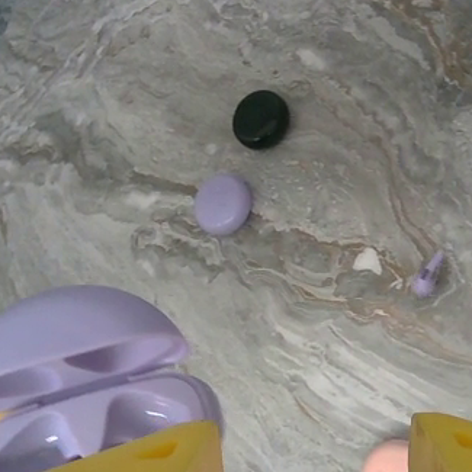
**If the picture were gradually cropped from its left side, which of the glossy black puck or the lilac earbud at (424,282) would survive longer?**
The lilac earbud

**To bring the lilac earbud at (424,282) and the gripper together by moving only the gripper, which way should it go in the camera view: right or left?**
Right

